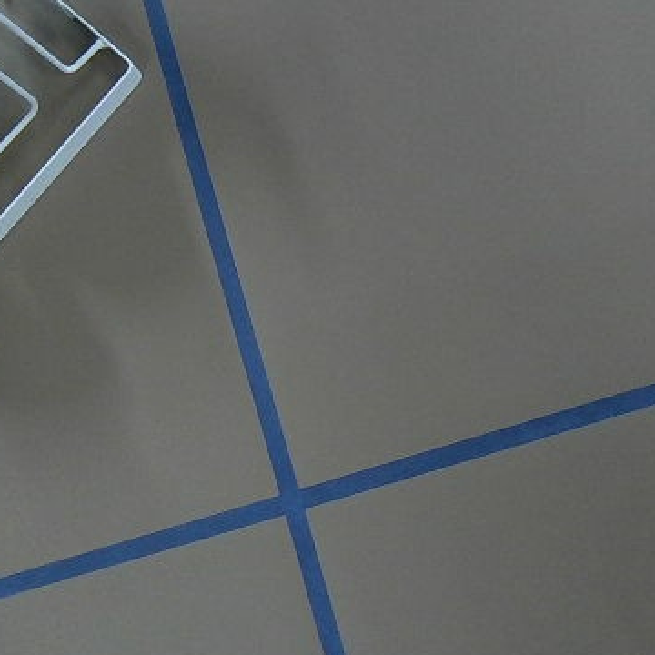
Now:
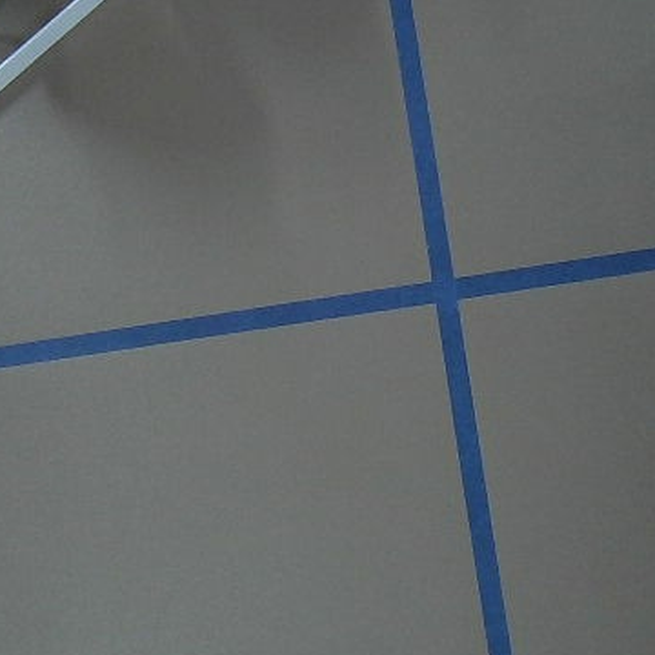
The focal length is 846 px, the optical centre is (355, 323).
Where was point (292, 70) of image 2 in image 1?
[133, 319]
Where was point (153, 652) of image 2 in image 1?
out of view
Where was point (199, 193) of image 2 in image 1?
[64, 442]
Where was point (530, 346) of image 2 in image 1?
[375, 544]
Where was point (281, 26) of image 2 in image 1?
[119, 282]
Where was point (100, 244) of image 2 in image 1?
out of view
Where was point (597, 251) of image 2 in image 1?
[424, 447]
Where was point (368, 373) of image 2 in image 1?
[233, 589]
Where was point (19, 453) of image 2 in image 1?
out of view
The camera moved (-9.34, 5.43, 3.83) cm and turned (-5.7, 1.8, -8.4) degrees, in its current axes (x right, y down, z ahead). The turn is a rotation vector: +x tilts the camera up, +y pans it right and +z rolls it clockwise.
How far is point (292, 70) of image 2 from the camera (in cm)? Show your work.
In image 1: (133, 319)
Lens distortion: small
Corrected for the turn = (133, 319) rotated by (5.7, -1.8, 8.4) degrees = (112, 199)
Parallax in x = 112 − 292 = -180 px
Pixels from centre = 112 − 355 = -243 px
Depth = (focal length × move right − pixels from centre × move ahead) ÷ parallax = (846 × (-9.34) − (-243) × 3.83) ÷ (-180) = (-7901.64 − (-930.69)) ÷ (-180) = -6970.95 ÷ (-180) = 38.7 cm
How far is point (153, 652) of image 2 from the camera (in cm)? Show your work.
In image 1: out of view, so can't triangulate
Depth ≈ 38.2 cm
